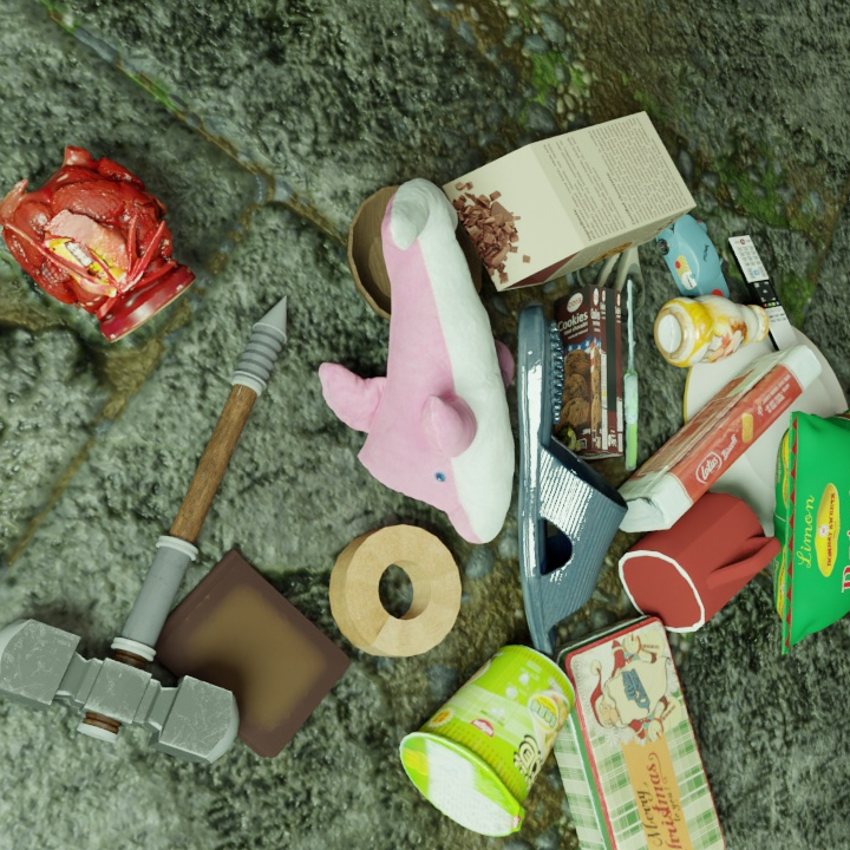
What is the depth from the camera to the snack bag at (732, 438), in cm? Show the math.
Edges: (621, 528), (811, 349)
Actual size across the view ≈ 22.5 cm
Size in pixels = √((811 - 621)² + (528 - 349)²) = 261 px
Focal length ≈ 1080 px
Distance = focal length × actual size / size in pixels = 1080 × 22.5 / 261 = 93.1 cm
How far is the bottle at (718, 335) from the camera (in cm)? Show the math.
Edges: (653, 333), (768, 323)
Actual size across the view ≈ 10.5 cm
Size in pixels = √((768 - 653)² + (333 - 323)²) = 115 px
Distance = focal length × actual size / size in pixels = 1080 × 10.5 / 115 = 98.6 cm
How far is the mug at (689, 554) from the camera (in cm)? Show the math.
Edges: (638, 611), (753, 512)
Actual size across the view ≈ 12.6 cm
Size in pixels = √((753 - 638)² + (611 - 512)²) = 152 px
Distance = focal length × actual size / size in pixels = 1080 × 12.6 / 152 = 89.5 cm
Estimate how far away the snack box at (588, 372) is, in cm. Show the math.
Edges: (588, 285), (588, 460)
Actual size across the view ≈ 14.6 cm
Size in pixels = 460 - 285 = 175 px
Distance = focal length × actual size / size in pixels = 1080 × 14.6 / 175 = 90.1 cm
